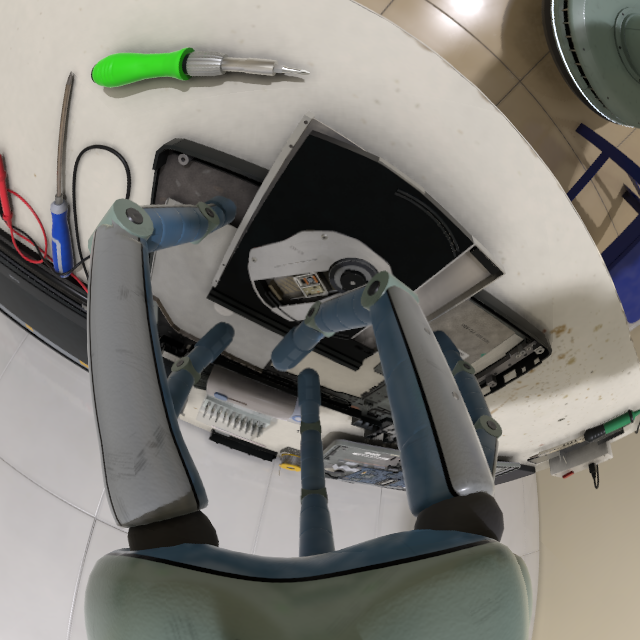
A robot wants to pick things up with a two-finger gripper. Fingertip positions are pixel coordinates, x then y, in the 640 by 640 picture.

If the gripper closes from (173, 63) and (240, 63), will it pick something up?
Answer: No

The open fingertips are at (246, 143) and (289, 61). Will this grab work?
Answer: No

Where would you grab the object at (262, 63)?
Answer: [[190, 96], [193, 29]]

